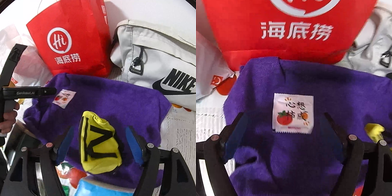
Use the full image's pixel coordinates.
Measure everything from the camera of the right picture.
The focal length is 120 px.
the small white sachet seen at (293, 114) grip opening = 0.06 m.
the purple towel seen at (304, 84) observed depth = 0.20 m.
